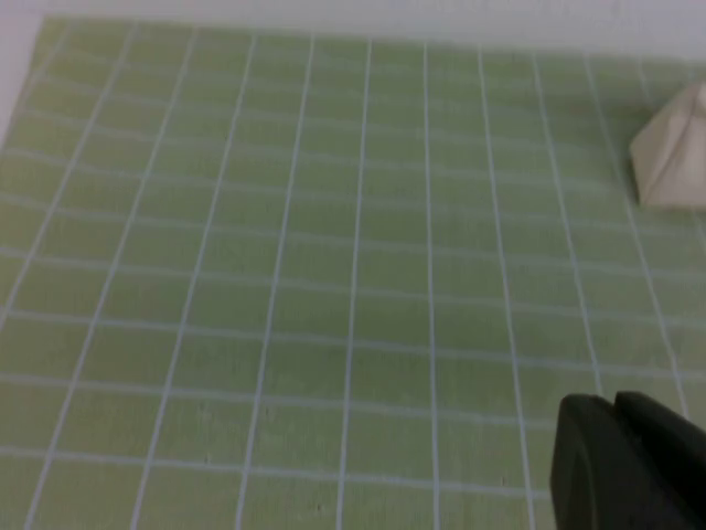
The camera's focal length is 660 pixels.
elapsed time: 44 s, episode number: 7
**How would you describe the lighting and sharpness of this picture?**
Dim and slightly blurry

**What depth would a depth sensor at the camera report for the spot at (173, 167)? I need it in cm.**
46.6

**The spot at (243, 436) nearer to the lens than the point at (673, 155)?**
Yes.

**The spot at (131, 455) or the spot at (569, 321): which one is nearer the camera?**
spot at (131, 455)

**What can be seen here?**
A green gridded surface, a beige object and dark gripper fingers

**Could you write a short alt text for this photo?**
A dark gripper hovers over a green surface marked with pale grid lines, with a beige object at the right edge.

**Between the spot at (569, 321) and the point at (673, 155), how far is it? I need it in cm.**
14.4

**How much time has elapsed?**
44 s

